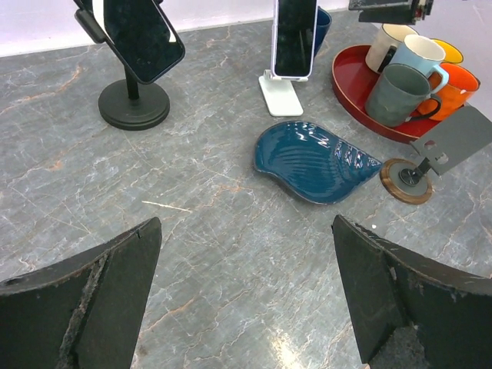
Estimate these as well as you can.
Question: On the screen, which way vertically is the blue dish at (x=313, y=161) from the phone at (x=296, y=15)? Up or down?
Answer: down

Question: For grasp planning: is the width of the blue dish at (x=313, y=161) less than 3.1 inches?
Answer: no

